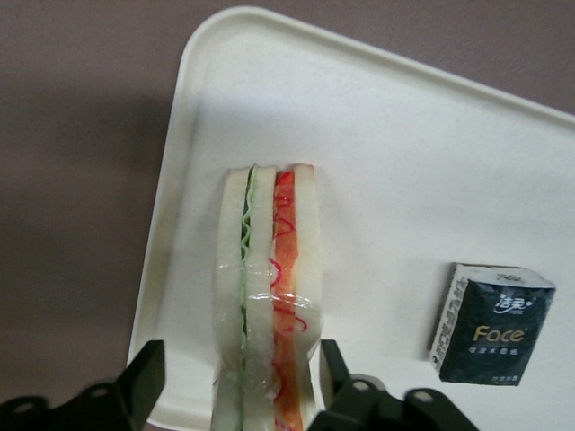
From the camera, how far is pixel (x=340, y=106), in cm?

About 19.1 cm.

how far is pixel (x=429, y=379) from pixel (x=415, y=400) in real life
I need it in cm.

About 17.2 cm.

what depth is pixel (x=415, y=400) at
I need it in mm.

About 99 mm.

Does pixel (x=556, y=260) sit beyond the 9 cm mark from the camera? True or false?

True.

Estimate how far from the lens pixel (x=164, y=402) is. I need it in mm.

About 244 mm.

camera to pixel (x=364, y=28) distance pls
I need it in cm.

About 18.0 cm.

